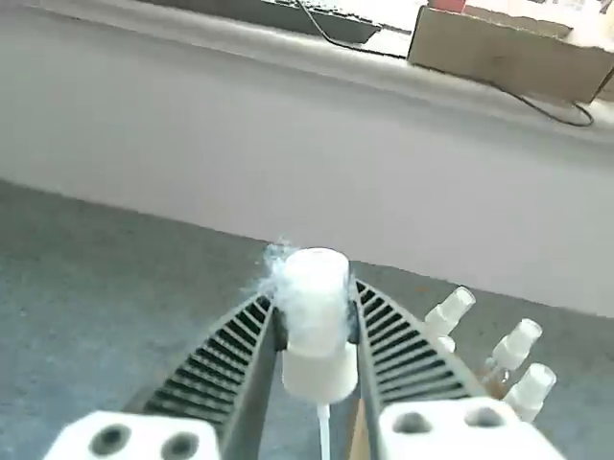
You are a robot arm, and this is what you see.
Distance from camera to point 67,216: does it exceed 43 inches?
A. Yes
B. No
B
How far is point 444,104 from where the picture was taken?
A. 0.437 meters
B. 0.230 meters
A
